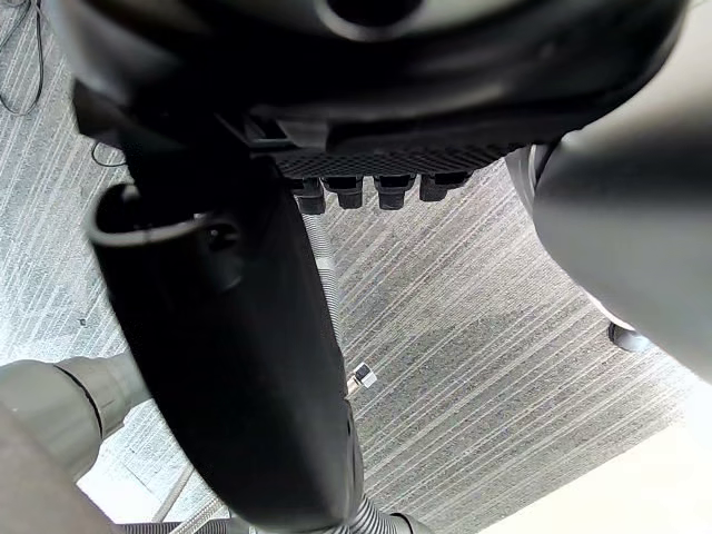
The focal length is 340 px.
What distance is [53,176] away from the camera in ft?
2.449

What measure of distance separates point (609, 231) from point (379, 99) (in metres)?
0.097

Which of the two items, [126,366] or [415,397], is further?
[415,397]

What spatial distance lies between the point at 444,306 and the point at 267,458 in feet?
1.948

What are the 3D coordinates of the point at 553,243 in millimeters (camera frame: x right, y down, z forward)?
(75, -11, 132)

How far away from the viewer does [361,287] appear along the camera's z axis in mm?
659

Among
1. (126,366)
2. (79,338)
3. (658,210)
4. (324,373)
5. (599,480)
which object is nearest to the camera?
(324,373)

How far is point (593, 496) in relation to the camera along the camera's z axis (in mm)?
601

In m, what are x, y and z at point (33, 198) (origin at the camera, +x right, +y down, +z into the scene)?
(-0.759, -0.169, 0.773)

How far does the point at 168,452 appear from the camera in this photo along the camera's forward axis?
860 mm

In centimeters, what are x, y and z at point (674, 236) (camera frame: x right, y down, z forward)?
(8.3, -0.9, 8.8)

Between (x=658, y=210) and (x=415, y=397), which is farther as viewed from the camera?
(x=415, y=397)

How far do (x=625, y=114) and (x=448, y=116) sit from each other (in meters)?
0.094

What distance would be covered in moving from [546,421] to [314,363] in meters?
0.725

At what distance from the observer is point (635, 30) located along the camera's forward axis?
40mm

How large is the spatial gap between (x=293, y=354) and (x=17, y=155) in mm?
1077

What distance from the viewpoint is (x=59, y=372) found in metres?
0.214

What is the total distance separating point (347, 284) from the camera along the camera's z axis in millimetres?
663

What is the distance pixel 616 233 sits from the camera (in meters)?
0.103

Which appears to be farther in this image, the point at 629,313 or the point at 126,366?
the point at 126,366

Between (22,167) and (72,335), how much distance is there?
1.345 feet

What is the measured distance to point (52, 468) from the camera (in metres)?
0.084

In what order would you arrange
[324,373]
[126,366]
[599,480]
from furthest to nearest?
1. [599,480]
2. [126,366]
3. [324,373]
